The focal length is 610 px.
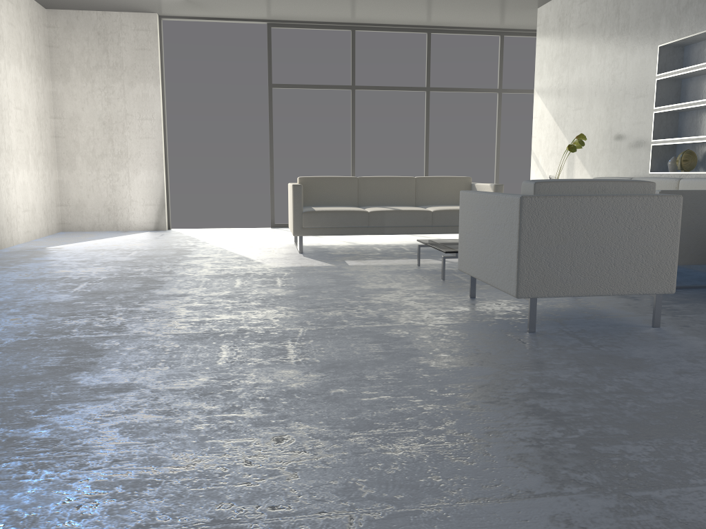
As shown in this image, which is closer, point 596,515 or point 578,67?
point 596,515

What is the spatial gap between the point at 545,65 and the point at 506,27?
53.5 inches

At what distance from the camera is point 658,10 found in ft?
15.6

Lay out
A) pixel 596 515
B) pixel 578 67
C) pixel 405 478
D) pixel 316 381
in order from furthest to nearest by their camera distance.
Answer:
pixel 578 67
pixel 316 381
pixel 405 478
pixel 596 515

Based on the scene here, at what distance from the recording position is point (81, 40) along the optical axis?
273 inches

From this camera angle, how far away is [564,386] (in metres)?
1.99

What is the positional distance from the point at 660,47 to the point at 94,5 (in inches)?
223

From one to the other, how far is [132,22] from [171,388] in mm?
6239

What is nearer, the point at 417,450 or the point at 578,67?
the point at 417,450

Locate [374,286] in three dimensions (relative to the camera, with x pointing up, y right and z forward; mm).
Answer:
(-133, 133, 3751)

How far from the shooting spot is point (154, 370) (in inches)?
84.6

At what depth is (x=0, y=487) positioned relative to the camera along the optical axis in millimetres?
1346

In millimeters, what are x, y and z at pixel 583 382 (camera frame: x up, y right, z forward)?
(-392, 764, 2025)

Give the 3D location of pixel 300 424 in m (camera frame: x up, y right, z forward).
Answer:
(-0.44, -0.14, 1.68)

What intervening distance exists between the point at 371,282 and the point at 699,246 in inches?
76.6

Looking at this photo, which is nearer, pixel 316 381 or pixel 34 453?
pixel 34 453

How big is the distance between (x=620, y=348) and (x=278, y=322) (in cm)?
147

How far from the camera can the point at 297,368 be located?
2.17m

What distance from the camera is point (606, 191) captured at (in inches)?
105

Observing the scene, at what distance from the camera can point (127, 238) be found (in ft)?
21.2

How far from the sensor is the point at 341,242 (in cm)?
615

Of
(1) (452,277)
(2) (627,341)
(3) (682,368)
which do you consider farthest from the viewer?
(1) (452,277)

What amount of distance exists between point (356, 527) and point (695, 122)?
4.64 metres
